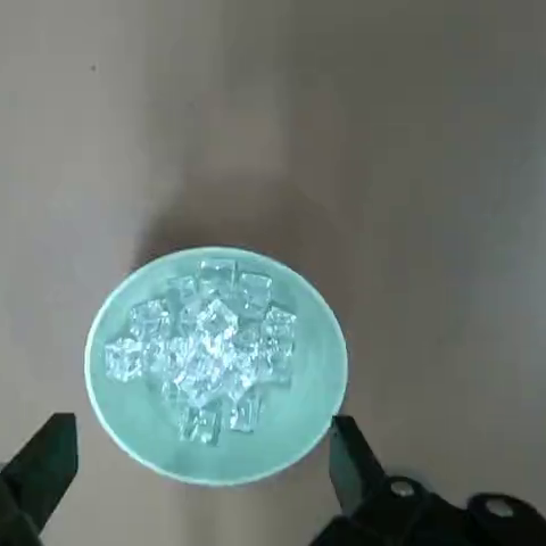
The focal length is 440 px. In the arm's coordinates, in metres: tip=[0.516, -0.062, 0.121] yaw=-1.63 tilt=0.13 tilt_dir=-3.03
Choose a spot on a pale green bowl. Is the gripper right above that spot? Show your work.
Pale green bowl: pixel (213, 460)
Going straight down, the gripper lands at: (214, 323)
Offset right in the image ≈ -0.002 m
Offset up in the image ≈ -0.082 m
Image right, in the arm's axes = (cos(yaw), sin(yaw)) = (cos(-1.63), sin(-1.63)) = (-0.059, -0.998)
Image up, in the arm's axes = (-sin(yaw), cos(yaw)) = (0.998, -0.059)
Move = offset right × image right + offset up × image up = -0.002 × (-0.059, -0.998) + (-0.082) × (0.998, -0.059) = (-0.082, 0.007) m
New position = tip + move = (0.516, -0.062) + (-0.082, 0.007) = (0.434, -0.055) m
Length of the move = √((-0.082)² + 0.007²) = 0.082 m
Lined up (within 0.02 m)? 0.082 ≥ 0.02, so no
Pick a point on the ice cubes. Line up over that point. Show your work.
Ice cubes: pixel (211, 352)
Going straight down, the gripper lands at: (214, 323)
Offset right in the image ≈ -0.003 m
Offset up in the image ≈ -0.017 m
Image right, in the arm's axes = (cos(yaw), sin(yaw)) = (cos(-1.63), sin(-1.63)) = (-0.059, -0.998)
Image up, in the arm's axes = (-sin(yaw), cos(yaw)) = (0.998, -0.059)
Move = offset right × image right + offset up × image up = -0.003 × (-0.059, -0.998) + (-0.017) × (0.998, -0.059) = (-0.017, 0.004) m
New position = tip + move = (0.516, -0.062) + (-0.017, 0.004) = (0.499, -0.058) m
Length of the move = √((-0.017)² + 0.004²) = 0.017 m
Lined up to begin with (within 0.02 m)? 0.017 < 0.02, so yes
